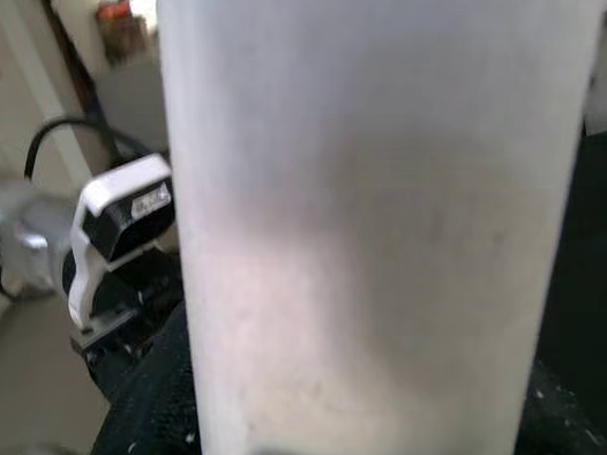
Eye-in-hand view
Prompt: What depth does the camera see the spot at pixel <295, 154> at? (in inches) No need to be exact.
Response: Approximately 2in

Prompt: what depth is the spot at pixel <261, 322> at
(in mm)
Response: Approximately 54mm

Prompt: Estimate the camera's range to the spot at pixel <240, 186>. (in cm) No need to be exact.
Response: Approximately 5cm

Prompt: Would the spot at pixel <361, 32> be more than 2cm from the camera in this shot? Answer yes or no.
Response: Yes

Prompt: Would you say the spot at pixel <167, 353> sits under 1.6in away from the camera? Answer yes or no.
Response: No

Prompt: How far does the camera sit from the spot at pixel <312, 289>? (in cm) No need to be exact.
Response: Approximately 5cm

